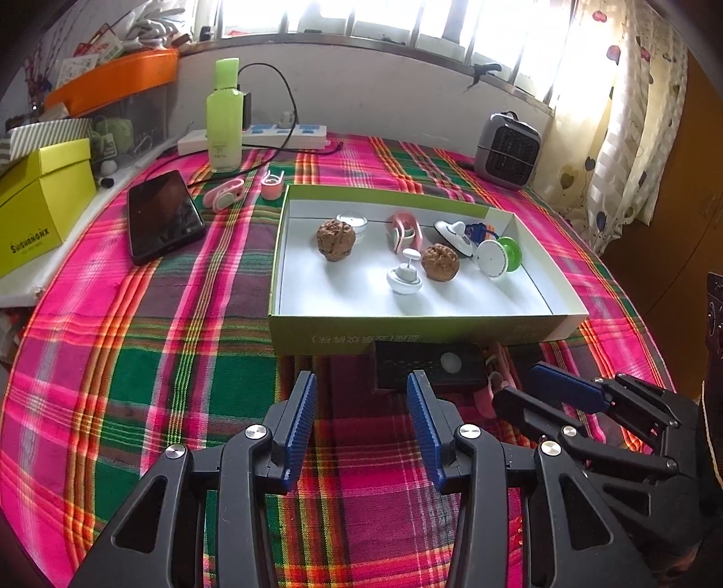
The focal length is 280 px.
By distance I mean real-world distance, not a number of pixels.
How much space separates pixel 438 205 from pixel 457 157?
35.6cm

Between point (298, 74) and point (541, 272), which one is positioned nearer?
point (541, 272)

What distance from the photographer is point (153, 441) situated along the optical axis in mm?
105

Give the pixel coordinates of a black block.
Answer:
(424, 366)

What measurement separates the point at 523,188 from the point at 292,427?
1.796 feet

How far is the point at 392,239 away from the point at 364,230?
30 mm

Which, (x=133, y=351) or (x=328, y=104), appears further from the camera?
(x=328, y=104)

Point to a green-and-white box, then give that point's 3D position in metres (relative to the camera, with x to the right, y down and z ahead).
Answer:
(406, 337), at (0.025, 0.016, 0.150)

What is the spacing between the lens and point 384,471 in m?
0.121

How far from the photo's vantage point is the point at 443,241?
25.5cm

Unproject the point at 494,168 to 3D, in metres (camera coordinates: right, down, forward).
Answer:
(0.235, -0.245, 0.406)

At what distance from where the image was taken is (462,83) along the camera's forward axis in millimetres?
457

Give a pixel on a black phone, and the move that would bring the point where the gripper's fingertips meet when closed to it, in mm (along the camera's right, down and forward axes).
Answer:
[162, 221], offset (-186, -116, 74)

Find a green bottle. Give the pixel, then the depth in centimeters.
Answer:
(225,121), 25.2 centimeters

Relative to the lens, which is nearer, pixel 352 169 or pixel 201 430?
pixel 201 430

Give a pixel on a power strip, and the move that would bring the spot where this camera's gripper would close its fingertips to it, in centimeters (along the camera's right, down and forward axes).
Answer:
[262, 136], offset (-15.3, -29.9, 22.1)

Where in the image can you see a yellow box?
(41, 198)

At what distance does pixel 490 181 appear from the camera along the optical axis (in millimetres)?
429

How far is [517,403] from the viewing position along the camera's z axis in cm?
11.8

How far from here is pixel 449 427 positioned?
8.0 cm

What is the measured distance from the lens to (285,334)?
136 mm

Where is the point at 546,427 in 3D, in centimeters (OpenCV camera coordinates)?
(8.6, 5.6, 10.0)

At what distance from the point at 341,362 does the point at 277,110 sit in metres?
0.575
